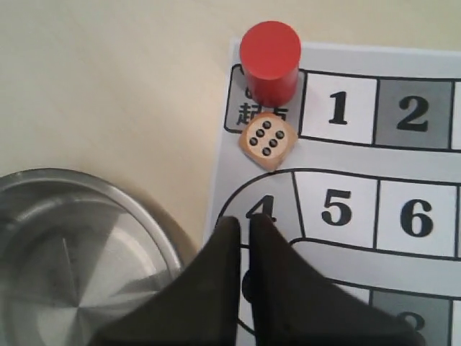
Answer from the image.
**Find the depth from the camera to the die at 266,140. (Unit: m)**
0.214 meters

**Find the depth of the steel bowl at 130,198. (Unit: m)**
0.205 meters

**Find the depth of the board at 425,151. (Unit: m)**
0.230 meters

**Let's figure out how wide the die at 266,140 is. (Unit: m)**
0.029 meters

